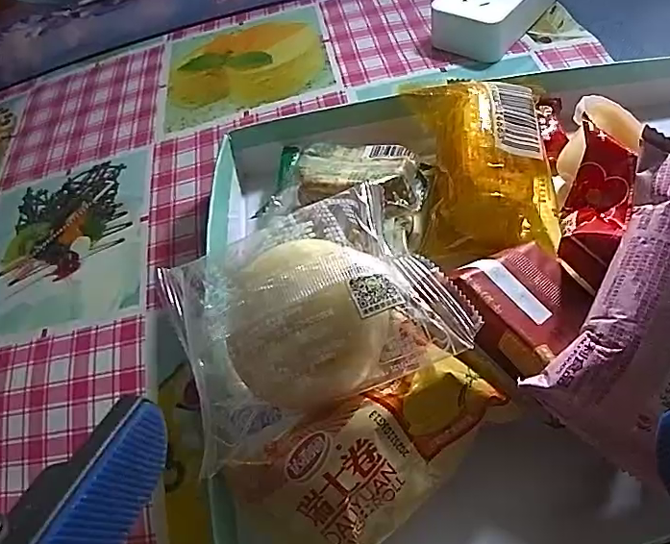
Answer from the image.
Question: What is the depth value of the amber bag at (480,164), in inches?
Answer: 9.2

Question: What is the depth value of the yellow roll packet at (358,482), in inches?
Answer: 6.8

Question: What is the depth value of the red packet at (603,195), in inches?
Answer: 8.5

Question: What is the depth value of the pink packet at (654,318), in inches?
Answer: 6.0

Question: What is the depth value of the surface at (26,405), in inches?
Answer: 10.1

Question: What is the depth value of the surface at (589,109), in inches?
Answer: 9.9

